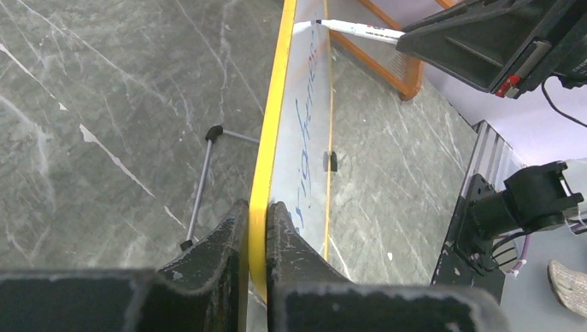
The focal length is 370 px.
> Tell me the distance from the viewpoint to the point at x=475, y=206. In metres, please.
about 0.616 m
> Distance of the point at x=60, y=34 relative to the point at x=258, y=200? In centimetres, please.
about 36.7 cm
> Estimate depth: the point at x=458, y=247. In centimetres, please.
about 56.3 cm
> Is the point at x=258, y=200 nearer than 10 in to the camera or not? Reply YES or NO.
YES
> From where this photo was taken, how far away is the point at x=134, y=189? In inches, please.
about 13.6 in
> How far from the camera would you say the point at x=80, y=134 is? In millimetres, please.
about 339 mm
